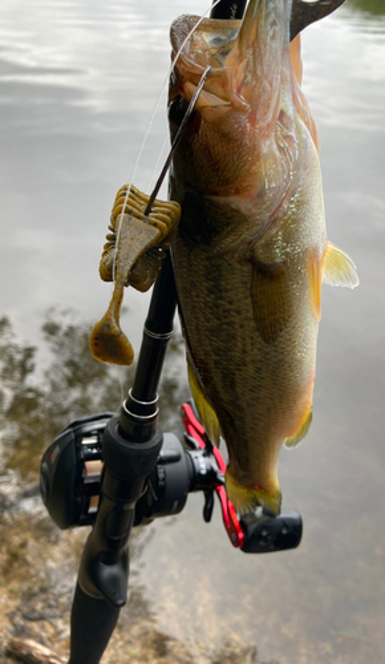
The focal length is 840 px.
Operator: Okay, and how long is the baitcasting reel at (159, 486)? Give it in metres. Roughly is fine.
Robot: Approximately 0.11m.
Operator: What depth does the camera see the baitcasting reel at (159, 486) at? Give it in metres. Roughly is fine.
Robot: It's about 0.35m away.
